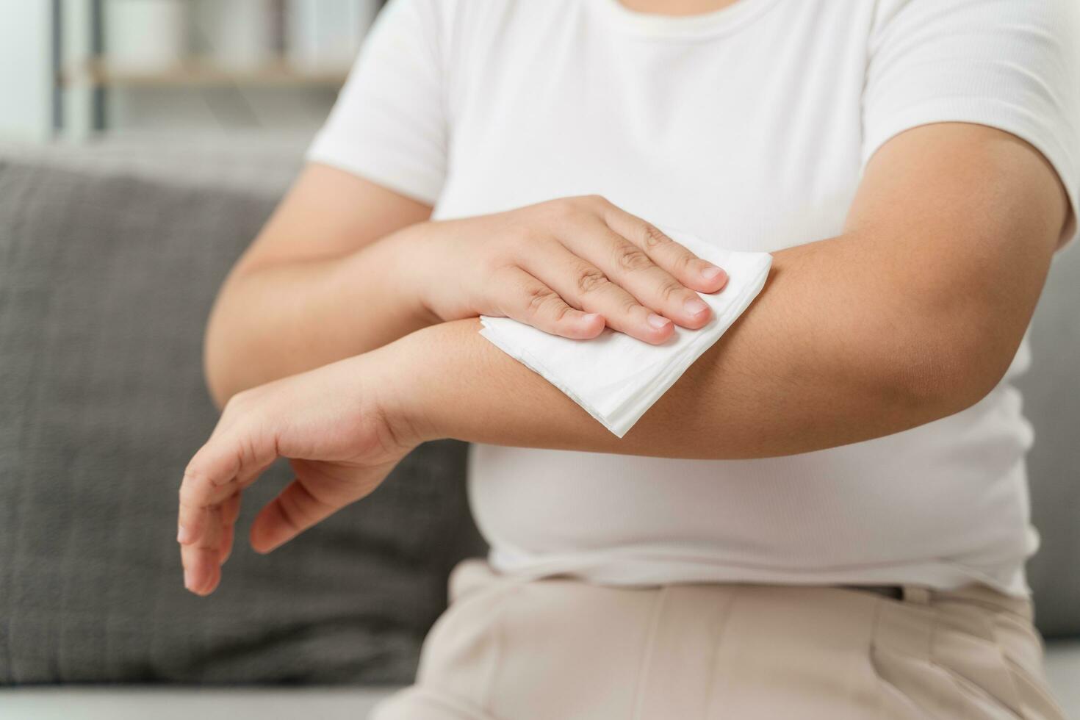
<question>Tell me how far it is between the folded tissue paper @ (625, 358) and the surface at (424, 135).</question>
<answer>34.2 cm</answer>
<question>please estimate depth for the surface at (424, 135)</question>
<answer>93.1 cm</answer>
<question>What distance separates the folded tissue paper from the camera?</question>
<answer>64.5 cm</answer>
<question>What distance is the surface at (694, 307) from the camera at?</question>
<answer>64.2 cm</answer>
